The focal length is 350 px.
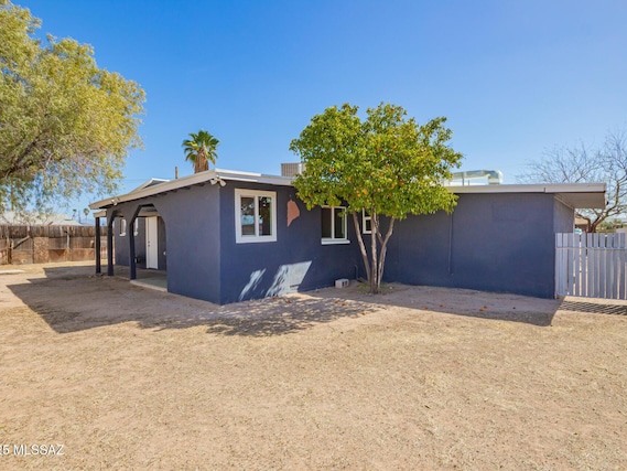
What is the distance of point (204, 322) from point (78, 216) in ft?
116

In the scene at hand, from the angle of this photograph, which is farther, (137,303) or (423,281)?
(423,281)

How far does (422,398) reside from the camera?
10.4 feet

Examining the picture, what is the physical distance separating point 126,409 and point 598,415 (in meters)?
3.99

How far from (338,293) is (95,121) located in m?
7.50

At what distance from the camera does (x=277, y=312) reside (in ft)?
22.0

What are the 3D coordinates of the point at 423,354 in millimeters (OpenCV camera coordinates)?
(1378, 1485, 4316)

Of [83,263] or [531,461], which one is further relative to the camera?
[83,263]

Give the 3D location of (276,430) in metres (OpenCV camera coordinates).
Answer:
(-0.29, 1.50, 2.69)

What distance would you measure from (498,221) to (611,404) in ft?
19.6

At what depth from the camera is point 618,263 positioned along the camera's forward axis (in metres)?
6.79

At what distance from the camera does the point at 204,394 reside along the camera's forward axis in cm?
332

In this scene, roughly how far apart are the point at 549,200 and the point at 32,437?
30.0 ft

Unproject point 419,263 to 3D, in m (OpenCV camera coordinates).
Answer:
(2.96, 0.77, 9.65)

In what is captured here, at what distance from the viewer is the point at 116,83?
13.8m

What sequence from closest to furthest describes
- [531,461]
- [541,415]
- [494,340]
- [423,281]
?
[531,461] → [541,415] → [494,340] → [423,281]

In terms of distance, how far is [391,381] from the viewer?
11.7ft

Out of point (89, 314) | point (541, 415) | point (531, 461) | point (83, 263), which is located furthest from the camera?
point (83, 263)

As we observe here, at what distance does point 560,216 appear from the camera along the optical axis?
29.6ft

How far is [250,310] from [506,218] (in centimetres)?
630

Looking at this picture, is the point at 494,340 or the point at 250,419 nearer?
the point at 250,419

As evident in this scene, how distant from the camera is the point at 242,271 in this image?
24.9 ft

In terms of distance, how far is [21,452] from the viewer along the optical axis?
2.46 m
